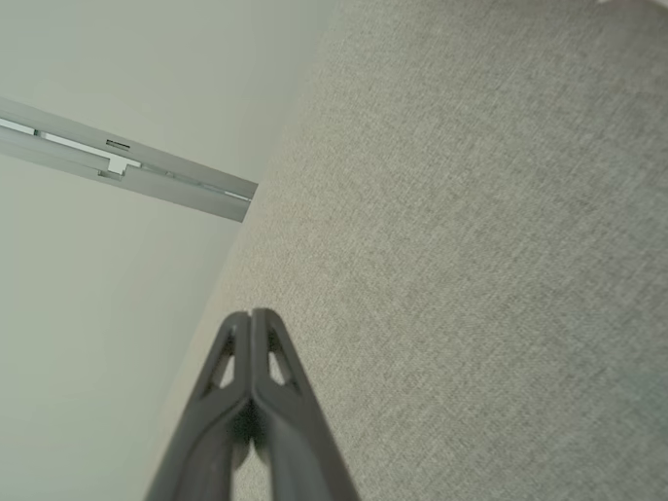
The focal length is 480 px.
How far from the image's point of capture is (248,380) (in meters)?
0.080

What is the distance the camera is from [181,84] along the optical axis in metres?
0.666

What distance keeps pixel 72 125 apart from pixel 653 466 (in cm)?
68.7

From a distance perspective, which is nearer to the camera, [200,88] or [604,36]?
[604,36]

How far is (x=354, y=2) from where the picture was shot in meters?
0.358

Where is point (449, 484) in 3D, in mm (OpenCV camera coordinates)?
(40, 82, 173)

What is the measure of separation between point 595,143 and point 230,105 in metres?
0.615

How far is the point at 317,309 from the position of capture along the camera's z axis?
267mm

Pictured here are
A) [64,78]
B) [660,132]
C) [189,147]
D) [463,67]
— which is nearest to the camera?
[660,132]

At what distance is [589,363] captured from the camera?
0.491 ft

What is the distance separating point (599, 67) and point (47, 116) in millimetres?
633

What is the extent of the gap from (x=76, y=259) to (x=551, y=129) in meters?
0.684

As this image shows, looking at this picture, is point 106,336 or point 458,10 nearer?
point 458,10

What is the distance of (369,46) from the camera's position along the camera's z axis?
31.0 cm

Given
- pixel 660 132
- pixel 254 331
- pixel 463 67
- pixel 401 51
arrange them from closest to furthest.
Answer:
pixel 254 331 < pixel 660 132 < pixel 463 67 < pixel 401 51

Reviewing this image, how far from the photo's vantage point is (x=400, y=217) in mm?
231

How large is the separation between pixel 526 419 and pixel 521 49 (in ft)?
0.443

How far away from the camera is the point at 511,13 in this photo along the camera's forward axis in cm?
21.2

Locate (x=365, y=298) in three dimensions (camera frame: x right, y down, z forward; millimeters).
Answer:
(14, 23, 236)

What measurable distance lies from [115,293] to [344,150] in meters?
0.579

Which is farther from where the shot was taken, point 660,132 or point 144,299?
point 144,299

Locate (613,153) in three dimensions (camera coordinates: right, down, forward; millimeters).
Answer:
(81, -28, 162)

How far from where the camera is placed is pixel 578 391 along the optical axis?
0.150m
